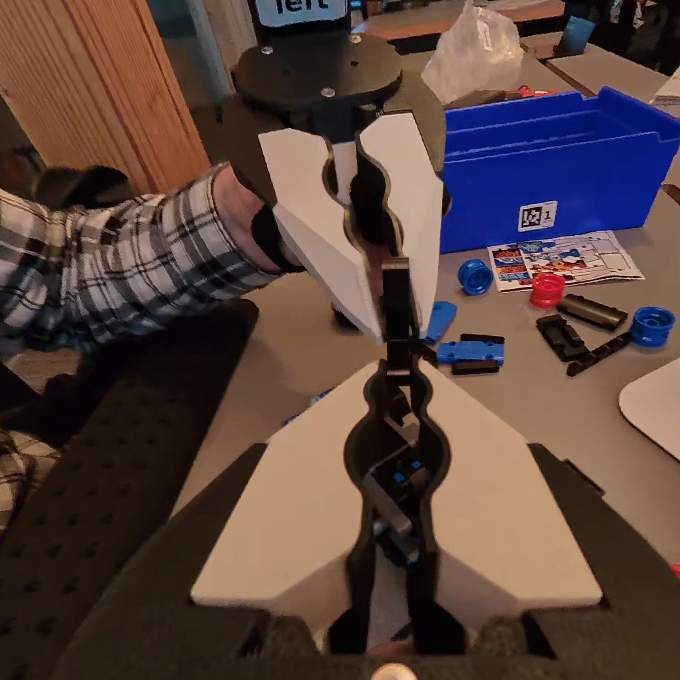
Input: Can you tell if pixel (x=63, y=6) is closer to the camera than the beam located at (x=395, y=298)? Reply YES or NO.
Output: NO
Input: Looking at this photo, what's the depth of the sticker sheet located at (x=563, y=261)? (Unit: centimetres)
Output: 44.6 centimetres
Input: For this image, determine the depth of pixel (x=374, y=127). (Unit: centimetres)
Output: 18.7 centimetres
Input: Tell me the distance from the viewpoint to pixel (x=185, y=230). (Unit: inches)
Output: 13.3 inches
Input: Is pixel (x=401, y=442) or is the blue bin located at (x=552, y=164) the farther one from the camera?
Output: the blue bin located at (x=552, y=164)
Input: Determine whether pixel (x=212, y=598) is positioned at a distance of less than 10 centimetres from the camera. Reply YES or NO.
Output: YES
